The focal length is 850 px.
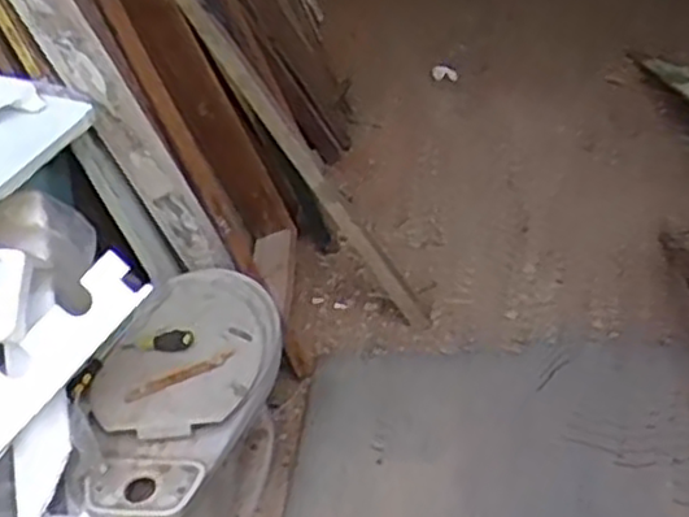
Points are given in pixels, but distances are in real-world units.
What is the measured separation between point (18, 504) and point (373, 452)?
0.814m

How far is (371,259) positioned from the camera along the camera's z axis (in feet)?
7.573

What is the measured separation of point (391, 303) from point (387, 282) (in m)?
0.063

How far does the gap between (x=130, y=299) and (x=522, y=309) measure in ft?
4.076

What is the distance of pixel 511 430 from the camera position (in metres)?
1.980

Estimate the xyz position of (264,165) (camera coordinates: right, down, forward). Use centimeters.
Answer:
(-23.1, -26.7, 243.6)

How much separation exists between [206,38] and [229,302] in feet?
2.073

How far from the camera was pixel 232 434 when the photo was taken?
150.8 centimetres

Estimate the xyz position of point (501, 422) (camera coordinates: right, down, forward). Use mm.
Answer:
(369, 385, 2004)

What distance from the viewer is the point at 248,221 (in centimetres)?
248.1

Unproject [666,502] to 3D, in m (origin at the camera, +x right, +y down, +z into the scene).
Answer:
(0.667, 0.504, 1.774)

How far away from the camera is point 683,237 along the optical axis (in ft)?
8.428

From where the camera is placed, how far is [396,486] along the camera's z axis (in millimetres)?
1884

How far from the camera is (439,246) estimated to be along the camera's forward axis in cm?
250.9

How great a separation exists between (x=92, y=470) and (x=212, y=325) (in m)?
0.365

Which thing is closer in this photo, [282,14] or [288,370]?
[288,370]

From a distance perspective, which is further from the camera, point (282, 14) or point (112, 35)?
point (282, 14)

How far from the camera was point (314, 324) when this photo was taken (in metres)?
2.334

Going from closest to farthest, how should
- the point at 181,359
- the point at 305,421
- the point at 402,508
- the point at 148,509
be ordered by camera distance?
1. the point at 148,509
2. the point at 181,359
3. the point at 402,508
4. the point at 305,421

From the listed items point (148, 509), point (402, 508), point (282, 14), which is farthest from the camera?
point (282, 14)

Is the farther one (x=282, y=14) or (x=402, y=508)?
(x=282, y=14)

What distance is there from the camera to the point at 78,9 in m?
1.606

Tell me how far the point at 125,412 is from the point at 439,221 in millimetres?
1369
